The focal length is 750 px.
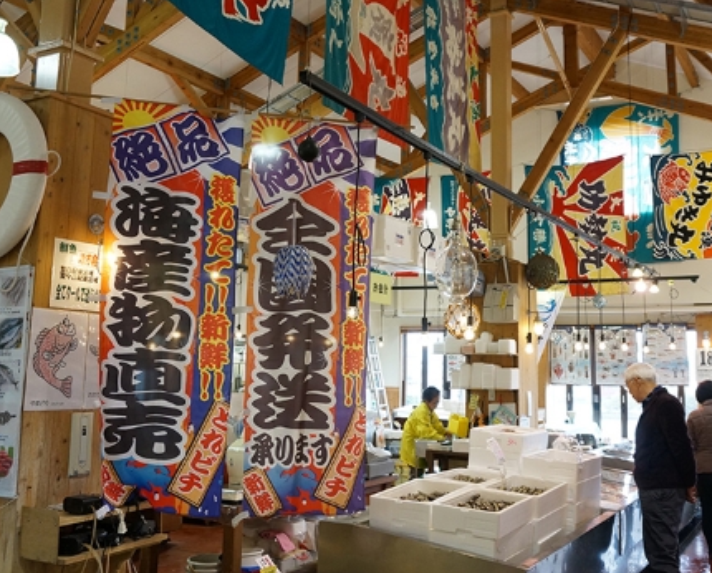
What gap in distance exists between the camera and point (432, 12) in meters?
6.23

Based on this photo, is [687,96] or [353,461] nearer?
[353,461]

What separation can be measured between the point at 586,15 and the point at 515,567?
6.94 m

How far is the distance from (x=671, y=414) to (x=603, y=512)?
831 millimetres

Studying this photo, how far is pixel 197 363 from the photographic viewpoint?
4003 millimetres

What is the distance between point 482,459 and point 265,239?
227 centimetres

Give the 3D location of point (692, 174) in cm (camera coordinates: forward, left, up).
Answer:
(942, -436, 144)

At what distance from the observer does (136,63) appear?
10327 millimetres

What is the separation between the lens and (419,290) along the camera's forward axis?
17009 millimetres

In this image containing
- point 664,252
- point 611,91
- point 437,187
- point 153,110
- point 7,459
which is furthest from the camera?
point 437,187

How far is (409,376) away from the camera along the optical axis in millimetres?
17586

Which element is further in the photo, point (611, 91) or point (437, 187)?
point (437, 187)

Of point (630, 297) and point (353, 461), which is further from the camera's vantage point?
point (630, 297)

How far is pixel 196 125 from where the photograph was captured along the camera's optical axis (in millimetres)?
4080

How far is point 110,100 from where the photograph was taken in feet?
12.6

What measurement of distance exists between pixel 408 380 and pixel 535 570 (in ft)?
45.5

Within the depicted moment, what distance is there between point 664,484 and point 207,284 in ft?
10.9

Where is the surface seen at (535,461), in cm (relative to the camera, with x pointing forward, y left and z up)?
(500, -119, -116)

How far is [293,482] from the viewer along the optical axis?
4263mm

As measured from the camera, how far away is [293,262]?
13.9 ft

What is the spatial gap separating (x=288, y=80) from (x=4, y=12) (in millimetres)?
4589

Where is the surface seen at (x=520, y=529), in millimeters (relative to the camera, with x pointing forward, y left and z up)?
(4045, -881, -1290)

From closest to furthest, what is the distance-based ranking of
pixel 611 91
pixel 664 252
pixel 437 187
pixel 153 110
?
1. pixel 153 110
2. pixel 664 252
3. pixel 611 91
4. pixel 437 187
